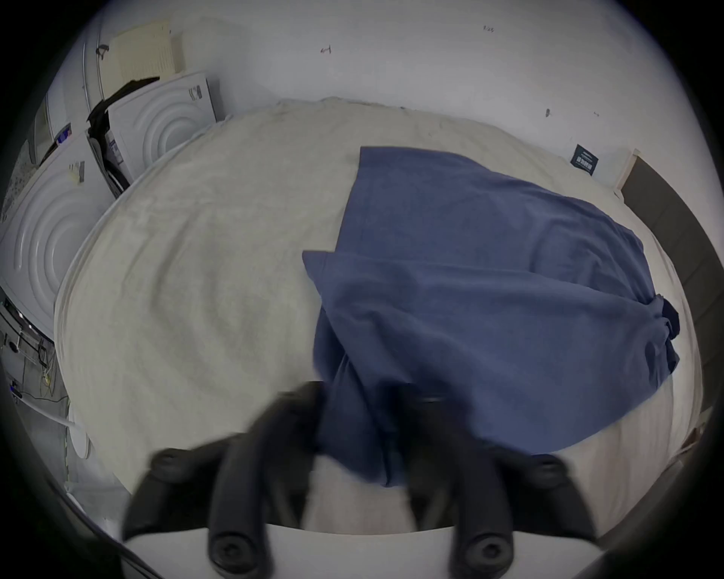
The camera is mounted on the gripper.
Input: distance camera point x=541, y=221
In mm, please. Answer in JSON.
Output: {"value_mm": 198}
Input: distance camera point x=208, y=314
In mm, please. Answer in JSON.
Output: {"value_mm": 131}
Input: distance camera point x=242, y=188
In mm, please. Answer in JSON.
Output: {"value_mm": 218}
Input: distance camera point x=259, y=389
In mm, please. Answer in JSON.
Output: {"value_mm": 108}
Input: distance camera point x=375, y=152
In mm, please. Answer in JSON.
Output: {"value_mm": 241}
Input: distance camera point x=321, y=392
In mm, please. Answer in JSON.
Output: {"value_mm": 112}
